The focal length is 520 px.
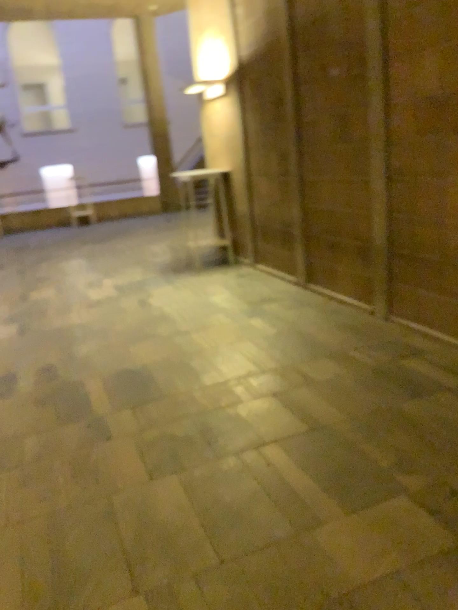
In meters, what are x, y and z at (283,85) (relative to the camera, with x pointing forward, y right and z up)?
(4.45, 0.48, 1.83)

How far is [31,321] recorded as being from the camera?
487 cm

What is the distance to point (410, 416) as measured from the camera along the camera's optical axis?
2590mm

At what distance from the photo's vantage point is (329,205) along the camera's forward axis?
4.35 metres

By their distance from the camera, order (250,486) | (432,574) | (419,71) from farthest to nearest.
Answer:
(419,71) > (250,486) > (432,574)

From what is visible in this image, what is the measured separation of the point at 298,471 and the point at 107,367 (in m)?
1.85

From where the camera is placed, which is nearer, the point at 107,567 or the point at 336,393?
the point at 107,567

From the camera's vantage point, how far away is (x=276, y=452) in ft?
7.94

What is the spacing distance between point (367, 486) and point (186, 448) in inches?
34.7

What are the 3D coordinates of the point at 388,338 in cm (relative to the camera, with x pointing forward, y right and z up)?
(362, 112, -28)

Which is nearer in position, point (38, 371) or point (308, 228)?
point (38, 371)

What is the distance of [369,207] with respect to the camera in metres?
3.85

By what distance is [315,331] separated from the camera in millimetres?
3871

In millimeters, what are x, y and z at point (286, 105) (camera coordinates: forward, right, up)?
(4441, 499, 1658)

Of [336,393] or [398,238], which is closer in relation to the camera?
[336,393]

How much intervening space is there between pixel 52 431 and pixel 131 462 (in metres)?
0.65

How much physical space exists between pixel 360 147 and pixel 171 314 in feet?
6.96

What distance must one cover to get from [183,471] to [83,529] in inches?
19.5

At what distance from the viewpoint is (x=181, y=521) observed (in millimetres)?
2018

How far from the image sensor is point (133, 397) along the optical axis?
3.14 meters

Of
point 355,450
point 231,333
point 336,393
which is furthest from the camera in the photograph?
point 231,333

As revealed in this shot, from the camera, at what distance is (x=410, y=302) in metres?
3.70

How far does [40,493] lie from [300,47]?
12.9 feet
